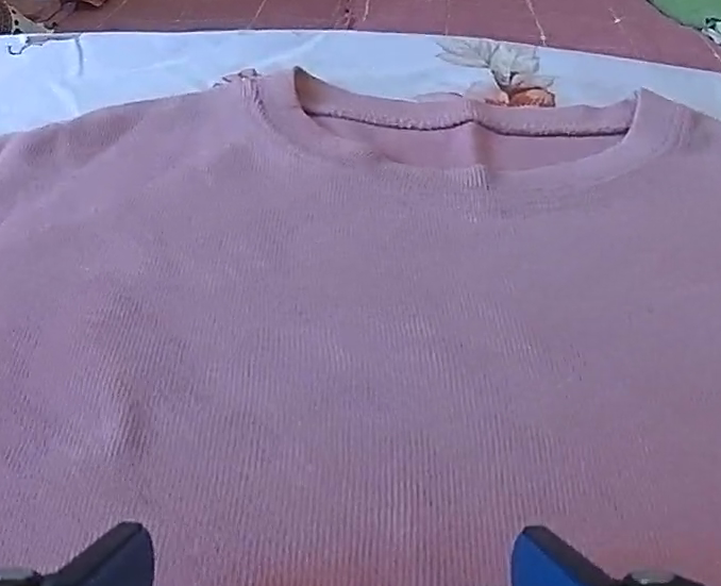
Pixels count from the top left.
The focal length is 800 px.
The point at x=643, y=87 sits 32.2 cm from the camera.
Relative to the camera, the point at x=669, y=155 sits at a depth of 27.1 cm.
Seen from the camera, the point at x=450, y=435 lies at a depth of 17.2 cm.
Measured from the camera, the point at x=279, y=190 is 25.1 cm away.
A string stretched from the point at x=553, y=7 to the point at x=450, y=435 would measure 121.9 cm.
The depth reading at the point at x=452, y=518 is 15.5 cm.
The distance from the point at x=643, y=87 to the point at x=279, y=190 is 17.4 cm.
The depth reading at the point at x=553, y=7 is 123.9 cm.
